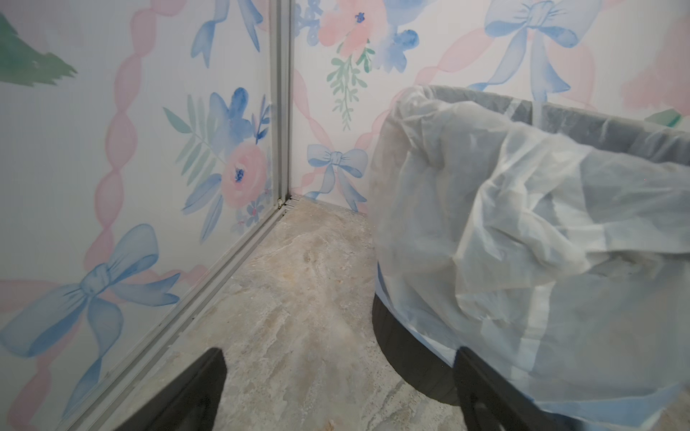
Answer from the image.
Operator: So how far away from us is pixel column 237, row 168 in this picture? In cm, please. Format: JSON
Robot: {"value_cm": 44.2}
Operator: Is pixel column 214, row 109 or is pixel column 288, row 63 the farther one from the camera? Format: JSON
Robot: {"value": "pixel column 288, row 63"}
Operator: the camera and pixel column 389, row 159 more than 35 cm apart? Format: JSON
Robot: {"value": false}
Operator: What's the distance between pixel column 389, row 159 and pixel column 340, row 122? In cm, please. Format: JSON
Robot: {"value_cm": 34.3}
Operator: In three-dimensional space, how far apart are pixel column 288, row 63 and pixel column 354, row 400? In cm, please. Format: JSON
Robot: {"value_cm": 52.3}
Operator: Say the depth of pixel column 340, row 122. In cm, please. Format: JSON
Robot: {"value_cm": 50.7}
Operator: how far away is pixel column 214, row 195 from the camera in this shot
In cm, please. Format: JSON
Robot: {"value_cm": 39.8}
